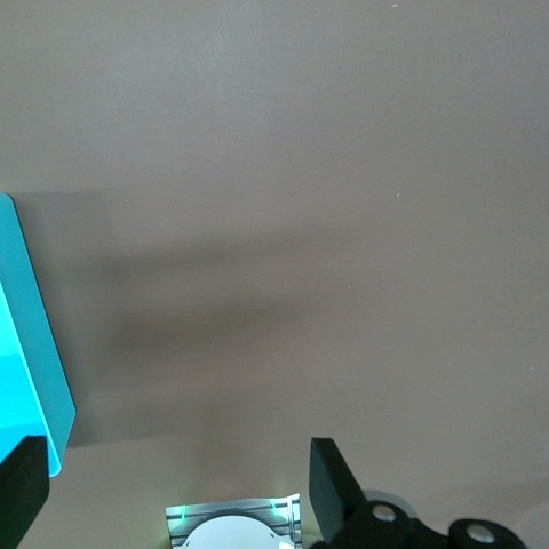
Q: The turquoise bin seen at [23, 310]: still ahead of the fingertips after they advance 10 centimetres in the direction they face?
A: yes
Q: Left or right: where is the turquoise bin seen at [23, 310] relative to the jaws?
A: Easy: left.
